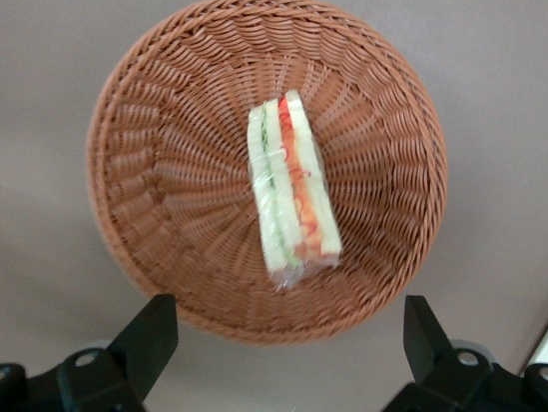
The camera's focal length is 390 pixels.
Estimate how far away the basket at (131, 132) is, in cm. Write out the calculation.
Real size ~ 28.8 cm
Edge pixels: (119, 62), (415, 271)
Size in pixels = sqrt((415 - 119)**2 + (271 - 62)**2) = 362 px
Depth = focal length * real size / size in pixels = 390 * 28.8 / 362 = 31.0 cm
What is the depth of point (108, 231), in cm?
32.4
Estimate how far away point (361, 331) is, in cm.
40.2
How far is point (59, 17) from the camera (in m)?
0.340
